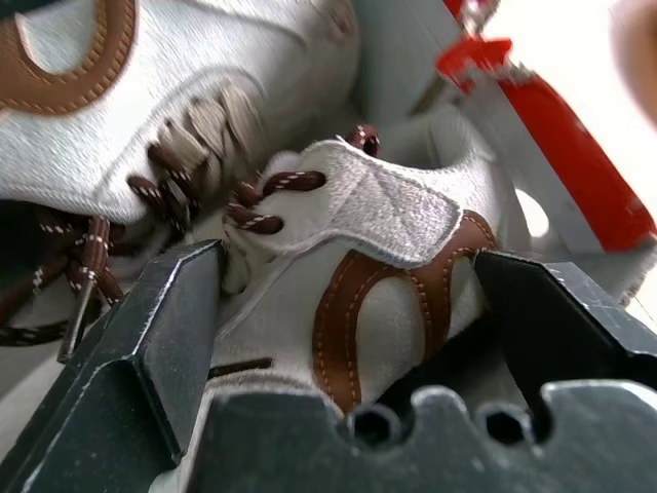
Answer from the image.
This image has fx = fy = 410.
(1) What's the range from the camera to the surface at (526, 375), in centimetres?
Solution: I'd say 8.3 centimetres.
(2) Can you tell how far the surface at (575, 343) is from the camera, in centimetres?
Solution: Somewhere near 6.8 centimetres.
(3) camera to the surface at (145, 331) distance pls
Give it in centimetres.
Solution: Its depth is about 6.2 centimetres.
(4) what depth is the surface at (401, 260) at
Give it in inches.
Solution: Roughly 3.7 inches.
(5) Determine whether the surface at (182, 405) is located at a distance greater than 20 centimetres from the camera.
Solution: no
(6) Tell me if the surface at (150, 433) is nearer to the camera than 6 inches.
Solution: yes
